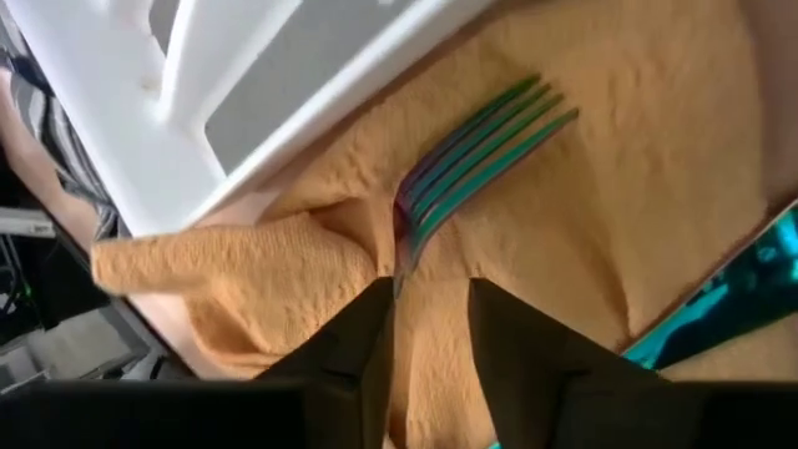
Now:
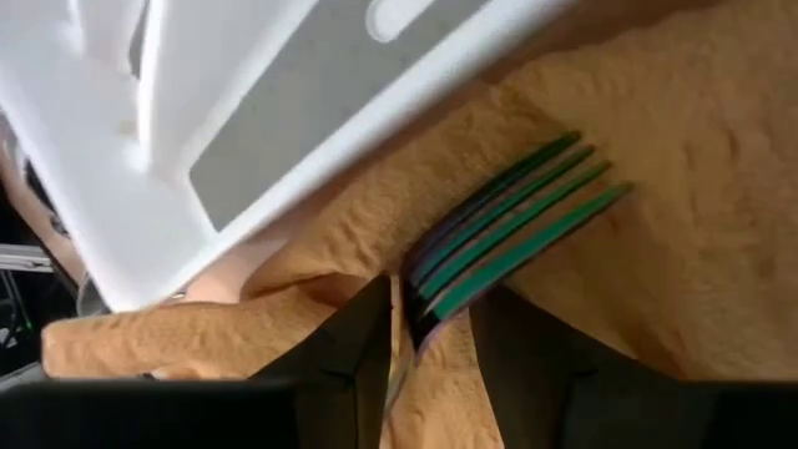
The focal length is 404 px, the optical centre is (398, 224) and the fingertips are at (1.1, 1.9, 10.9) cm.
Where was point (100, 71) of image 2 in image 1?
[124, 33]
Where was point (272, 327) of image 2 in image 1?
[287, 245]
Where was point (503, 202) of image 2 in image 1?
[481, 131]
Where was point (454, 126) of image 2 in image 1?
[442, 69]
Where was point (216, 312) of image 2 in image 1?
[240, 231]
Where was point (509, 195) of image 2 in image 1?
[486, 125]
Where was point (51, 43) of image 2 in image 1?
[81, 10]
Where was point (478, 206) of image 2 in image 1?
[463, 134]
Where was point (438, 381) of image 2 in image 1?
[427, 293]
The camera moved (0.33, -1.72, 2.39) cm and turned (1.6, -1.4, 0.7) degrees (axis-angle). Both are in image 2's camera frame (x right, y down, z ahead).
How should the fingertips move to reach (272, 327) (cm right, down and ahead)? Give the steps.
In image 1: (287, 245)
Lens distortion: small
With the camera's turn undone = (287, 245) rotated by (-1.6, 1.4, -0.7) degrees = (298, 257)
Parallax in y = 257 - 327 = -70 px
Pixels from centre = 257 - 224 = 33 px
Depth = (focal length * move down - pixels from centre * move ahead) / parallax = (404 * (-1.72) - 33 * 2.39) / (-70) = (-694.88 - 78.87) / (-70) = -773.75 / (-70) = 11.1 cm
Right of the camera = (x - centre x) * depth / focal length = (272 - 398) * 11.1 / 404 = -3.5 cm
Down from the camera = (y - centre y) * depth / focal length = (327 - 224) * 11.1 / 404 = 2.8 cm
From the fingertips = (right, down, depth) - fingertips = (-3.5, 2.8, 11.1) - (1.1, 1.9, 10.9) = (-4.6, 0.9, 0.2) cm
Between the fingers? maybe
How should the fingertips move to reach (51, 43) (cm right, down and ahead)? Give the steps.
In image 1: (81, 10)
Lens distortion: small
With the camera's turn undone = (81, 10) rotated by (-1.6, 1.4, -0.7) degrees = (98, 32)
Parallax in x = 98 - 51 = 47 px
Pixels from centre = 98 - 398 = -300 px
Depth = (focal length * move right - pixels from centre * move ahead) / parallax = (404 * 0.33 - (-300) * 2.39) / 47 = (133.32 - (-717)) / 47 = 850.32 / 47 = 18.1 cm
Right of the camera ~ -15.8 cm
Down from the camera ~ -8.2 cm
From the fingertips = (right, down, depth) - fingertips = (-15.8, -8.2, 18.1) - (1.1, 1.9, 10.9) = (-16.9, -10.1, 7.2) cm
Between the fingers? no
